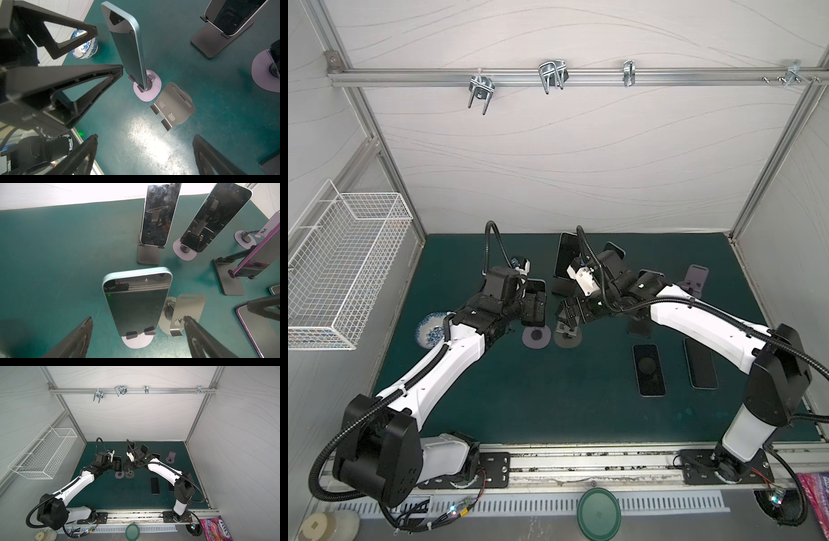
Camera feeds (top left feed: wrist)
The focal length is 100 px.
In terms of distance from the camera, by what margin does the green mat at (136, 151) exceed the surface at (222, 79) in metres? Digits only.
0.052
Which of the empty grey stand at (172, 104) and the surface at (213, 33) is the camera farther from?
surface at (213, 33)
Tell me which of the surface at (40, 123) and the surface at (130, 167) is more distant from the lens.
surface at (130, 167)
